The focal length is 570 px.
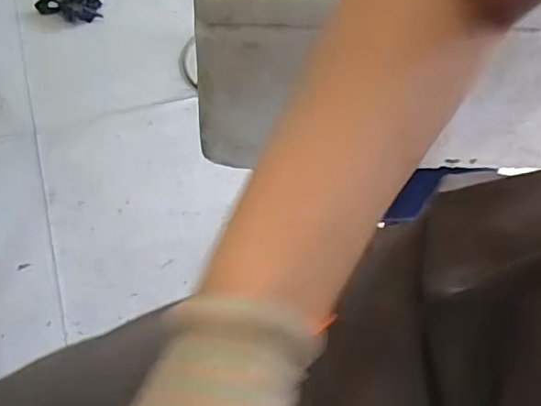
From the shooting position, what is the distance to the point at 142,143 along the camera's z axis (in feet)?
3.901

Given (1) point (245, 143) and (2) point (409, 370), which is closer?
(2) point (409, 370)

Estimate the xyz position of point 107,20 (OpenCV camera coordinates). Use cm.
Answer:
(-43.2, -48.4, 150.7)

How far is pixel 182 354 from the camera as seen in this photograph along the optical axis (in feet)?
0.613

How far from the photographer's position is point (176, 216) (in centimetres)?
110.7

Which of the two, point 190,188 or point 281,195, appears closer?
point 281,195

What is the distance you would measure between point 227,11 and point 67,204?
30.84 inches

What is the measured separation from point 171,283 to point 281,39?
2.178ft

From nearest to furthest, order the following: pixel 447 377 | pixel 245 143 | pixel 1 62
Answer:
1. pixel 447 377
2. pixel 245 143
3. pixel 1 62

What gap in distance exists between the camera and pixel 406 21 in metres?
0.251

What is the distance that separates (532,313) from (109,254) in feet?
2.758

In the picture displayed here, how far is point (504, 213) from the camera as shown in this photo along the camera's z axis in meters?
0.341

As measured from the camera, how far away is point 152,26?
1.482 m

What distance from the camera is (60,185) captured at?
3.736ft

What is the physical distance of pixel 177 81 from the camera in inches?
53.54

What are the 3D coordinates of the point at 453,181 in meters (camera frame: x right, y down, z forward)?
(0.124, -0.014, 0.397)

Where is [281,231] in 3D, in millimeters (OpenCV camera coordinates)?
(4, 11, 225)

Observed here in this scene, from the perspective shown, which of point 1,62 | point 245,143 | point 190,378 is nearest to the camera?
point 190,378

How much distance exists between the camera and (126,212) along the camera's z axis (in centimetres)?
107.0

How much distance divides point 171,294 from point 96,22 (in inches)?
33.75

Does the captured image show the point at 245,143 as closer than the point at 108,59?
Yes

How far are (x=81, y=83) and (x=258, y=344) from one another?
1.323 metres

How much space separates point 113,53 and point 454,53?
1.313m
